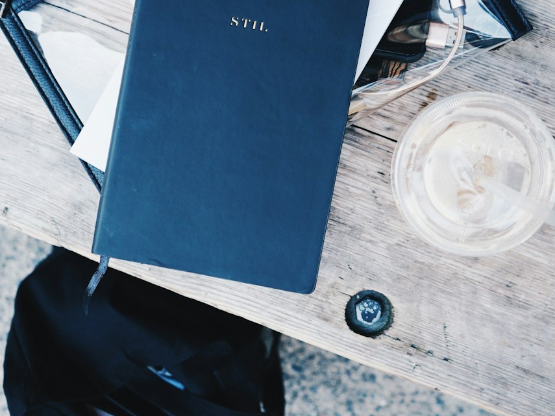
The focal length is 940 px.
spatial distance the black smartphone near [413, 3] to the black backpack near [141, 383] = 39 cm
which farther the black notebook vs the black backpack = the black backpack
true width of the clear plastic cup near [460, 165] = 11 cm
true distance the black notebook near [234, 110] to the clear plastic cup near [460, 165] = 15 cm
